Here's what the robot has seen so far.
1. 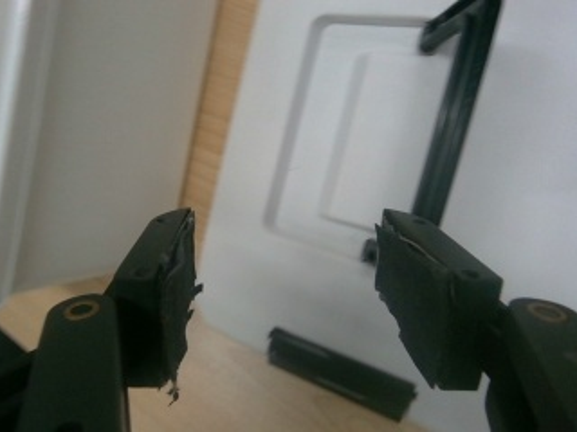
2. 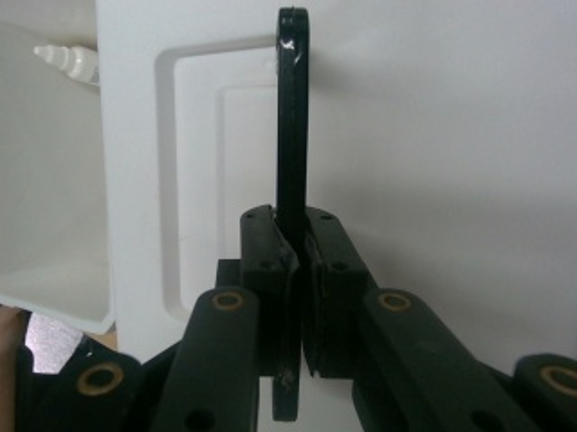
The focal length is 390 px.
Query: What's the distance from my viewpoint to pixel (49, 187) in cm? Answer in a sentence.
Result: It's 35.0 cm away.
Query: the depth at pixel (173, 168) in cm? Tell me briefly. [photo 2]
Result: 16.1 cm.
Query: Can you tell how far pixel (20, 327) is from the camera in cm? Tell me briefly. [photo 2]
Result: 43.8 cm from the camera.
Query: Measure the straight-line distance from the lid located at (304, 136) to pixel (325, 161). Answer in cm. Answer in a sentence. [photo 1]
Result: The distance is about 1.8 cm.
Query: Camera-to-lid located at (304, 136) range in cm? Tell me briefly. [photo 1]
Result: Looks like 20.0 cm.
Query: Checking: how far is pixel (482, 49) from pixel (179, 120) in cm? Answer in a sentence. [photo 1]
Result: That's roughly 15.7 cm.
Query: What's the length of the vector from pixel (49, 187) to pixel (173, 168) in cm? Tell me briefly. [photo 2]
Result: Close to 26.0 cm.
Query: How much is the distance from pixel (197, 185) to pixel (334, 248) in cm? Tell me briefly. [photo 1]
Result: Approximately 10.5 cm.
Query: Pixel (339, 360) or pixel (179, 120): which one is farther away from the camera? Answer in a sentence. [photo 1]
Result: Pixel (179, 120) sits farther back.
